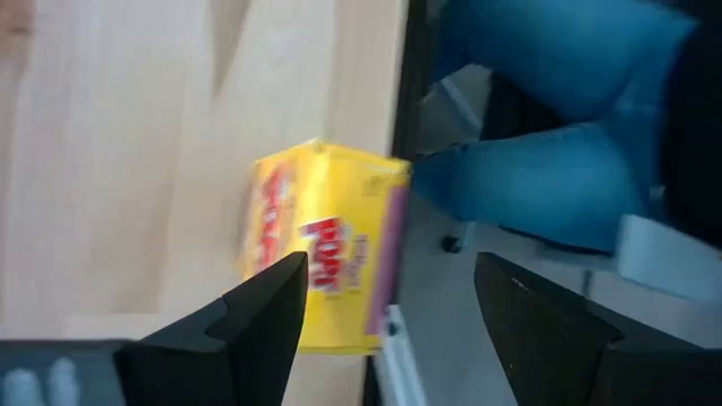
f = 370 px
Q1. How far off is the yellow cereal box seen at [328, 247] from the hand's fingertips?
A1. The fingertips are 2.7 centimeters from the yellow cereal box seen at [328, 247].

